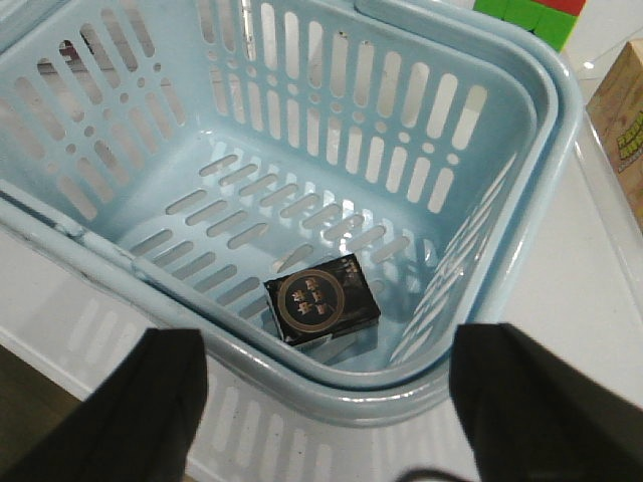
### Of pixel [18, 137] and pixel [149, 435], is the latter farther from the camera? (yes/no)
No.

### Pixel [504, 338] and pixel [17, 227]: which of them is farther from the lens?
Pixel [17, 227].

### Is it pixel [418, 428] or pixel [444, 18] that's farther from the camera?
Pixel [418, 428].

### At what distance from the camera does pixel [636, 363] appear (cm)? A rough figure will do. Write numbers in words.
Thirty-seven centimetres.

